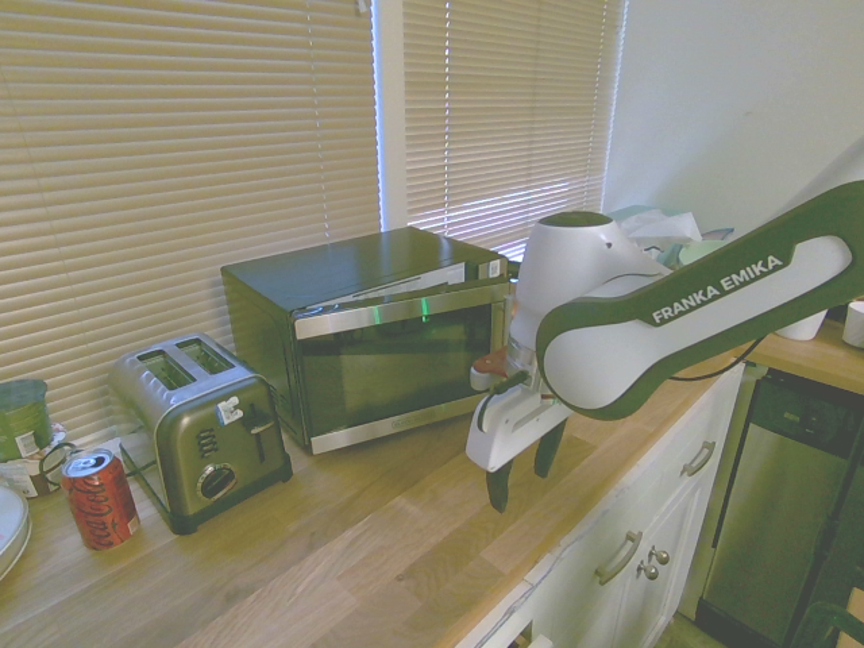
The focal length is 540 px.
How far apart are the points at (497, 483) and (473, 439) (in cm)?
9.2
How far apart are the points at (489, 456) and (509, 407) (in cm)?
5.5
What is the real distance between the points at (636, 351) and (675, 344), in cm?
2.6
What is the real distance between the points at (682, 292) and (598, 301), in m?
0.061
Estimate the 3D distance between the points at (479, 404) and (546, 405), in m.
0.089
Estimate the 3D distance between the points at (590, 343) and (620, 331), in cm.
2.3
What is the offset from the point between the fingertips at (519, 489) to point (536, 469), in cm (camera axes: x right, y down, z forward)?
2.7, -1.8, 2.6
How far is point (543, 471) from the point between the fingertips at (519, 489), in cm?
4.2
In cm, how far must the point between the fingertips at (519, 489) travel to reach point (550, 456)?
5.5
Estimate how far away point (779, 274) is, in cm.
32.1
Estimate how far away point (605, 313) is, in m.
0.388
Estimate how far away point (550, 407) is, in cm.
59.0
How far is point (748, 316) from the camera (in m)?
0.336
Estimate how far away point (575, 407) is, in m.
0.419
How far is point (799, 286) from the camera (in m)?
0.318
